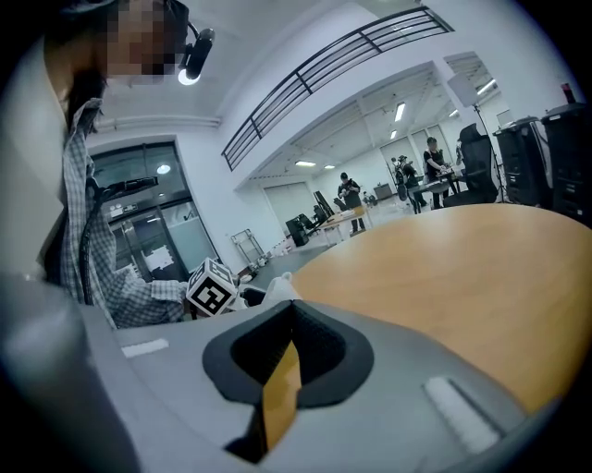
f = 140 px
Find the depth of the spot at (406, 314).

It's about 195mm away.

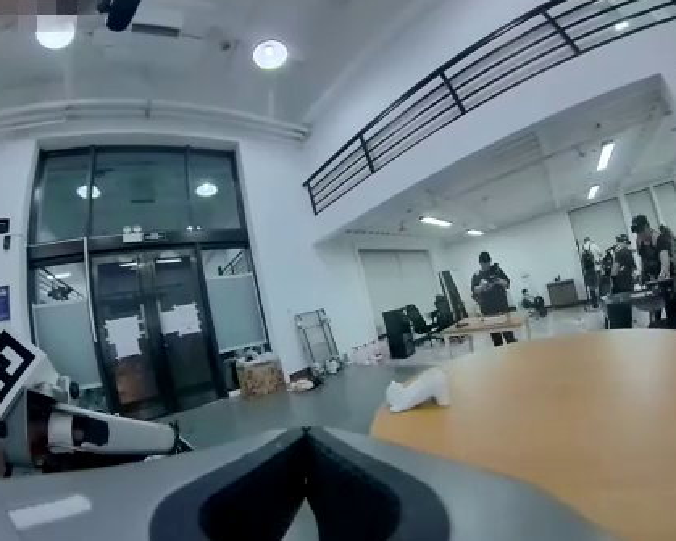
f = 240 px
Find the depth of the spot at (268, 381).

It's about 2856mm away.

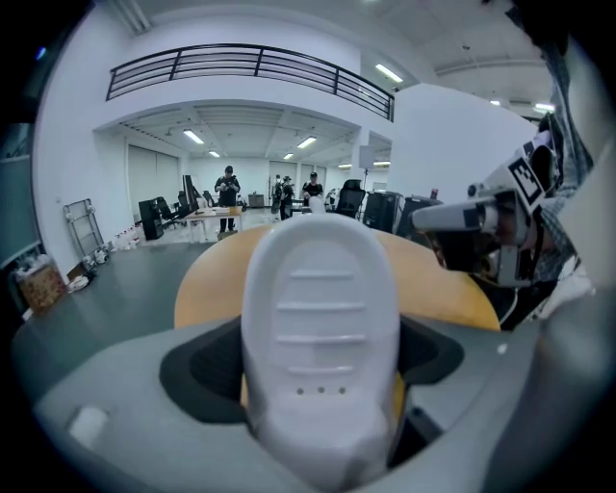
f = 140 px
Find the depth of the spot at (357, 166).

It's about 2389mm away.

